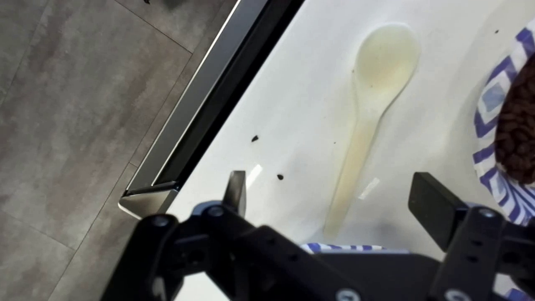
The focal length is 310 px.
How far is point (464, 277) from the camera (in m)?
0.08
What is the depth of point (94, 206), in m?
1.20
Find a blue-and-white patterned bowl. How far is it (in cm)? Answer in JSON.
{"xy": [513, 195], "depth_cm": 18.5}
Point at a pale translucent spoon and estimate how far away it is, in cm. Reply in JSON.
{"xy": [389, 51], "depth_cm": 18.6}
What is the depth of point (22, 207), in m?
1.20
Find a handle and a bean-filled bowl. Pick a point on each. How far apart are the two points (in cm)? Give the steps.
Handle: pixel (366, 126), depth ≈ 20.2 cm
Bean-filled bowl: pixel (511, 174), depth ≈ 20.1 cm
Difference in the image plane ≈ 10.0 cm
Depth difference = 20.2 - 20.1 = 0.1 cm
Distance = √(difference in the image plane² + depth difference²) = √(10.0² + 0.1²) = 10.0 cm
